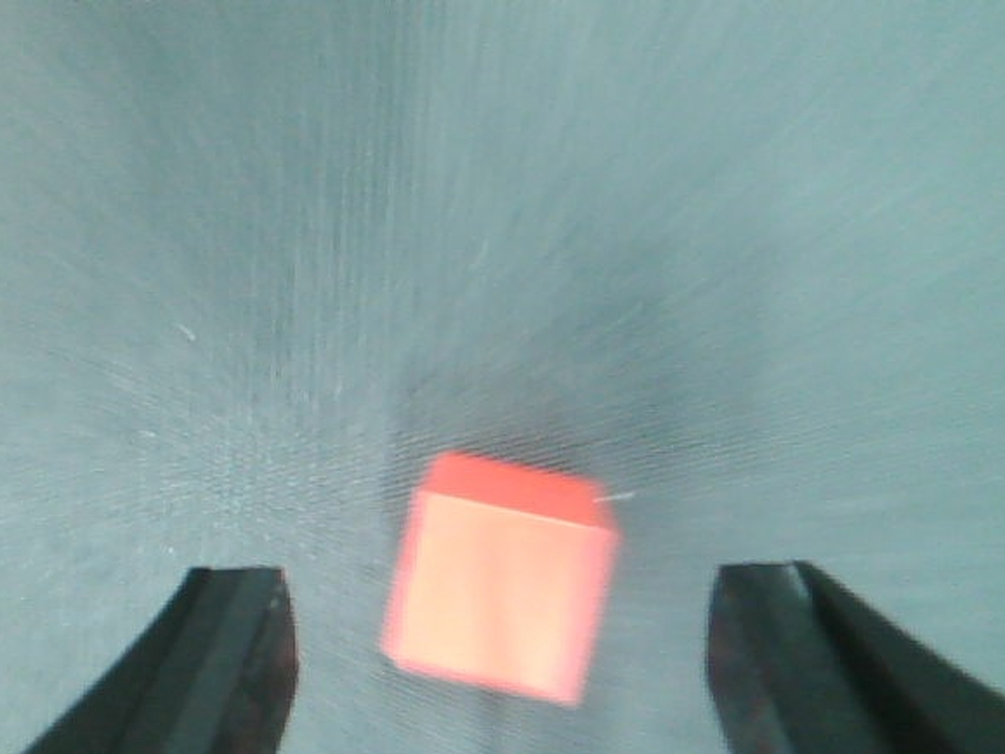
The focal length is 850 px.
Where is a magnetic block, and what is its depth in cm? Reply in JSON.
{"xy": [499, 598], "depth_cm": 15.9}
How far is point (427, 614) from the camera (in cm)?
16.0
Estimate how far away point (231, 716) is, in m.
0.085
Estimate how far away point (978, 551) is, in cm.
19.0
